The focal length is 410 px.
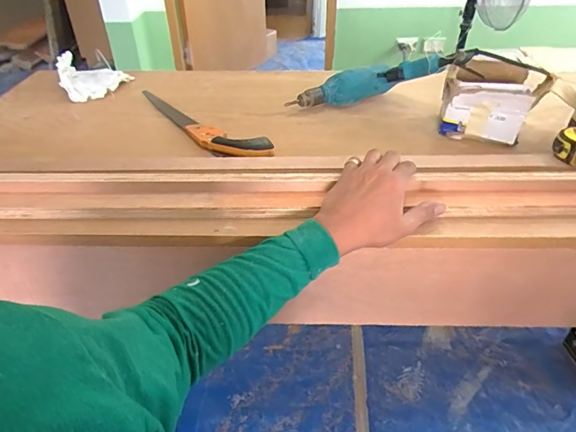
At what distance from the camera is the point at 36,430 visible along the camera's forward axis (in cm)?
15.9

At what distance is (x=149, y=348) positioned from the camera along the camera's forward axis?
30.5cm

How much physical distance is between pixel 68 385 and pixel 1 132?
2.481 feet

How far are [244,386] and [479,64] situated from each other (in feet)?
2.828

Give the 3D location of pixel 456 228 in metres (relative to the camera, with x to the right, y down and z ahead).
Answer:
(0.212, 0.016, 0.523)

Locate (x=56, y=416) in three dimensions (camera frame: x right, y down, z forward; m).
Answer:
(-0.094, 0.082, 0.167)

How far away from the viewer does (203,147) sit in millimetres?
668

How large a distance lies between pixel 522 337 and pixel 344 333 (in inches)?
19.09

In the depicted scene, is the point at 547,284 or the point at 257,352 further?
the point at 257,352

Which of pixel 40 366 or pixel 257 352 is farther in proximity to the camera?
pixel 257 352

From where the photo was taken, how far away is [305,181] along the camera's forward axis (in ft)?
1.811

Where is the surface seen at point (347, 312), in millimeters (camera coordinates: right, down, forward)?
(85, 140, 599)

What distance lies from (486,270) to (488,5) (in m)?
1.559

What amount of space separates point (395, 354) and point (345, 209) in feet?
2.458

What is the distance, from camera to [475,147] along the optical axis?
2.290ft

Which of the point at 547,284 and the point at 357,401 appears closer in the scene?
the point at 547,284

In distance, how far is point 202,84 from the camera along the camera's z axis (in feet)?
3.021

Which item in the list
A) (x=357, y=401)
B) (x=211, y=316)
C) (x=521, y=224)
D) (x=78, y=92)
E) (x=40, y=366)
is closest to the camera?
(x=40, y=366)

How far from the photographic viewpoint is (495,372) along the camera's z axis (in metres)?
1.052

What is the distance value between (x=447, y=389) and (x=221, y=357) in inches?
30.98

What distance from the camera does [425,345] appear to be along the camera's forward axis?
3.661 ft

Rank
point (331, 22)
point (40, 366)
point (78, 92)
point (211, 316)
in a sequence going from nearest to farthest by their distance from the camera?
1. point (40, 366)
2. point (211, 316)
3. point (78, 92)
4. point (331, 22)

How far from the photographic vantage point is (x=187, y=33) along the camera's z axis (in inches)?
88.15
